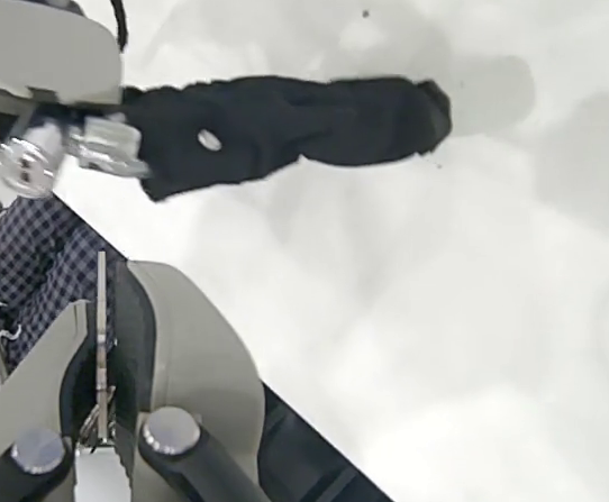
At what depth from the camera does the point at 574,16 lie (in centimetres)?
32.5

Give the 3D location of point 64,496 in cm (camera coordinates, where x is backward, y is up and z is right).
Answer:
(-7.2, -3.7, -3.5)

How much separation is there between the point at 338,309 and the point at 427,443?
0.115 m

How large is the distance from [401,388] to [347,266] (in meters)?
0.096

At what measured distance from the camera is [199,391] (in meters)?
0.090

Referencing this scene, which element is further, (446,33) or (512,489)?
(512,489)

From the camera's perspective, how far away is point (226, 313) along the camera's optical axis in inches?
19.70

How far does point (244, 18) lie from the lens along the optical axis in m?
0.426

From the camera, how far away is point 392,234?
1.315 ft

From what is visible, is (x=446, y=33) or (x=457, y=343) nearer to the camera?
(x=446, y=33)

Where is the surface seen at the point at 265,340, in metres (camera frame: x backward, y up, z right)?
(-0.482, -0.079, -0.034)

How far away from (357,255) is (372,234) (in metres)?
0.019

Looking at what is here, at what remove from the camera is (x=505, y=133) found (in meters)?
0.353

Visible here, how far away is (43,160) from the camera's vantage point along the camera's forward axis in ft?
0.531

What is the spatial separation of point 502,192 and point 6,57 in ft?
0.951

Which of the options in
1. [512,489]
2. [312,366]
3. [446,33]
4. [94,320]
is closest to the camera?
[94,320]

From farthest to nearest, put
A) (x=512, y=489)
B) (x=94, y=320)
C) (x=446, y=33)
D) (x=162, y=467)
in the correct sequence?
(x=512, y=489), (x=446, y=33), (x=94, y=320), (x=162, y=467)

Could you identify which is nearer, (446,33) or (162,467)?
(162,467)

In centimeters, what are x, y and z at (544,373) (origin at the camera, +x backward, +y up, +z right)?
(-36.8, -7.4, 14.0)

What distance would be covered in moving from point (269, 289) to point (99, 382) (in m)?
0.367

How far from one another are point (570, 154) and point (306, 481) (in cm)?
68.1

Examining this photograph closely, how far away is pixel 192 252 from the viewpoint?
507mm

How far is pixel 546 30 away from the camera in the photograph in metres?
0.332
